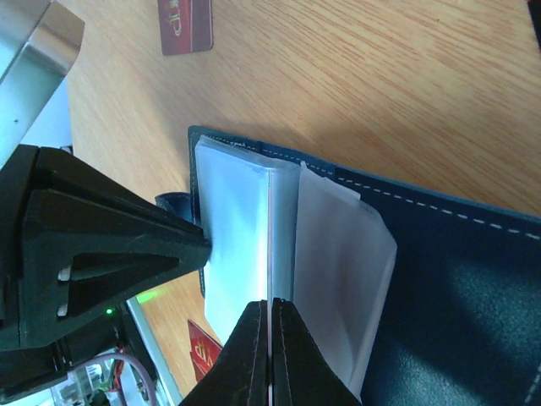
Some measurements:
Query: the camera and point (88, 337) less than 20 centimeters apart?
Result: no
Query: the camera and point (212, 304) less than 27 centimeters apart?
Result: yes
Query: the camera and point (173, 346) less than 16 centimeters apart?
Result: no
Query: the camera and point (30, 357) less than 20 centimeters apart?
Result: no
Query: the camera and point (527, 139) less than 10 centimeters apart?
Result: yes
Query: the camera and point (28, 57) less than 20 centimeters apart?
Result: yes
